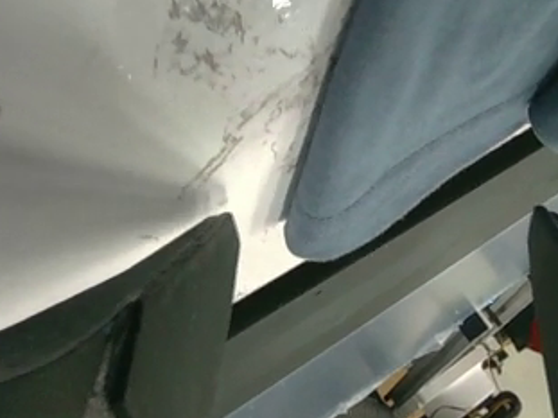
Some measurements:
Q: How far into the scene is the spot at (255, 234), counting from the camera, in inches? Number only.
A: 7.5
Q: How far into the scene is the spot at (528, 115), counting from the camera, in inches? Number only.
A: 8.2
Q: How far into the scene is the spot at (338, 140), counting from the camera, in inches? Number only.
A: 5.9
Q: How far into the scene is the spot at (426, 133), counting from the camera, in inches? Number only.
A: 7.0
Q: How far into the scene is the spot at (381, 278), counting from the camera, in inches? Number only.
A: 12.7
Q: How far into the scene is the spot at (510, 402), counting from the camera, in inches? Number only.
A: 39.8
